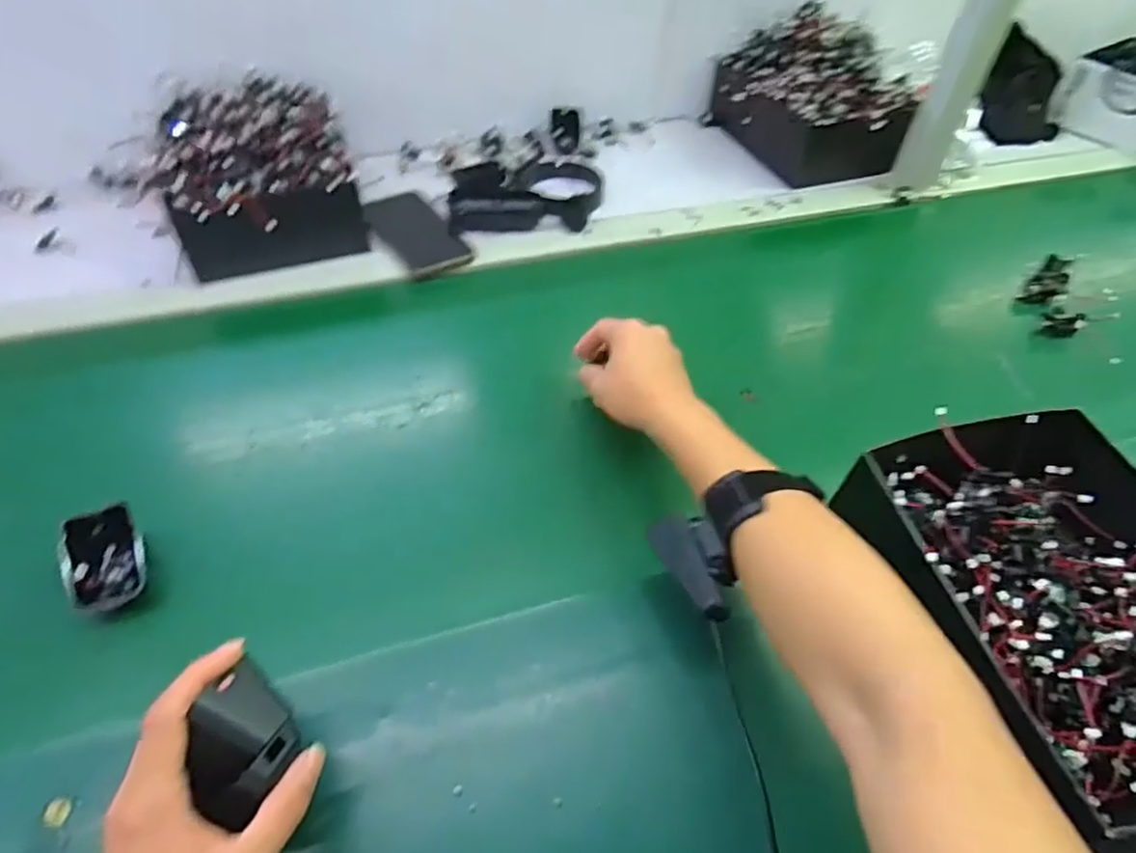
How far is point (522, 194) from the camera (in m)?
0.774
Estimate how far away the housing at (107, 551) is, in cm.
45.0
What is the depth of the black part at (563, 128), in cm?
89.5
